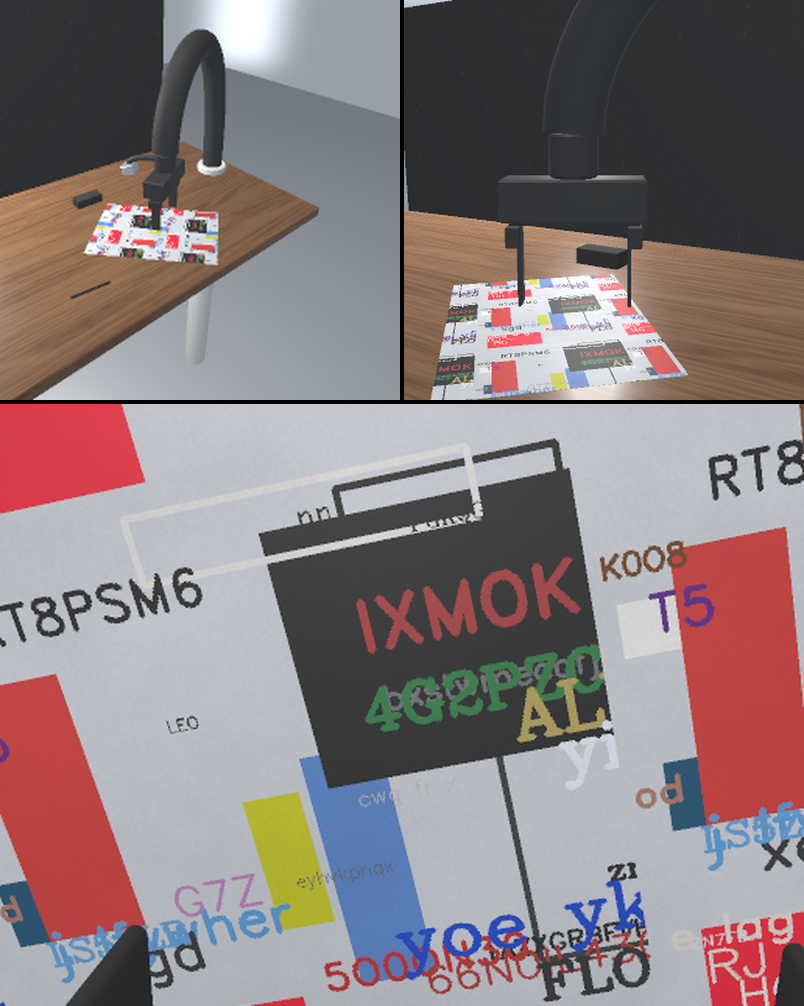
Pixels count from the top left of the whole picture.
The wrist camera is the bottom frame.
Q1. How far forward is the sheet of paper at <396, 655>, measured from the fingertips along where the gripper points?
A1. 2 centimetres

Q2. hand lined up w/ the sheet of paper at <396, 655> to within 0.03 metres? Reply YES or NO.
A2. NO

